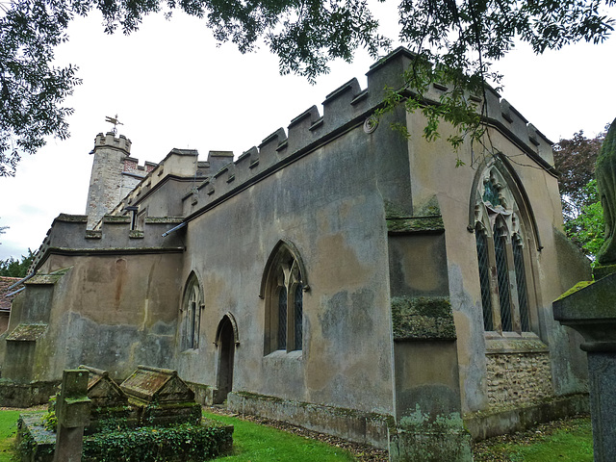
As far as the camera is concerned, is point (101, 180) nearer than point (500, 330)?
No

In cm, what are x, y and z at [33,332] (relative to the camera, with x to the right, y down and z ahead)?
(-725, 268, 1111)

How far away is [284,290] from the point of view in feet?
30.9

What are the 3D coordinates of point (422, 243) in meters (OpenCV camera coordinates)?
(1.64, 0.17, 6.05)

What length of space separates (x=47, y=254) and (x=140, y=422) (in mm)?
8484

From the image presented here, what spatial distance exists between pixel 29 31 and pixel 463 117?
5.93 m

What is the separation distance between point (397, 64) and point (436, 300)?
397 cm

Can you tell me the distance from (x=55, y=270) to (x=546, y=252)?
1280 cm

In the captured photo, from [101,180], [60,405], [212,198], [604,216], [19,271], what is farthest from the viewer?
[19,271]

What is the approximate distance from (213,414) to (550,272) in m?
7.91

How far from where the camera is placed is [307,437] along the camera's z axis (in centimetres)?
690

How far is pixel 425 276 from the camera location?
233 inches

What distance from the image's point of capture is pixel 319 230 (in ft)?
26.6

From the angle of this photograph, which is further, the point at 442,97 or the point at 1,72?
the point at 1,72

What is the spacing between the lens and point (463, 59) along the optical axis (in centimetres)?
502

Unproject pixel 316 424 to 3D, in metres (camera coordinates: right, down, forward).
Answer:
(0.14, 3.31, 7.19)

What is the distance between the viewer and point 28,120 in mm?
6273

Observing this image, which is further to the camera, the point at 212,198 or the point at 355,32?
the point at 212,198

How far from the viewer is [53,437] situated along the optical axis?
528 centimetres

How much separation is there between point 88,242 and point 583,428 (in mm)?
12862

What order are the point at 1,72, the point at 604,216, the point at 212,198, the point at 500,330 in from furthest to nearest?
1. the point at 212,198
2. the point at 500,330
3. the point at 1,72
4. the point at 604,216

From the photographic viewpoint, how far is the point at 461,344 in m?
6.39

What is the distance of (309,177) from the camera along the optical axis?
855 cm
